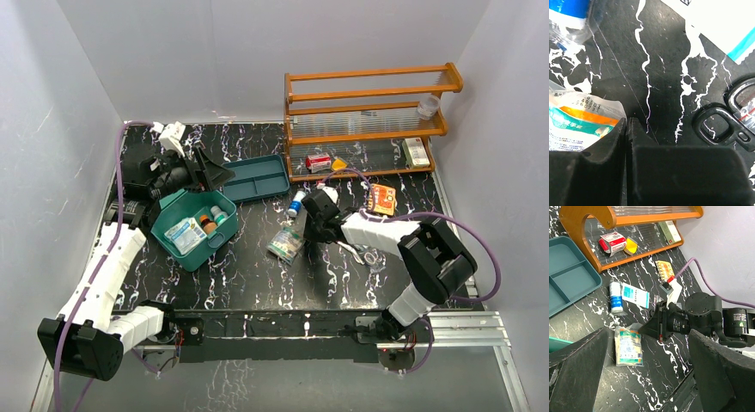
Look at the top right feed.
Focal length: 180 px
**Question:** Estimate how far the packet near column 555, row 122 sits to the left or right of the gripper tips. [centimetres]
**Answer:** I'd say 5.7 cm left.

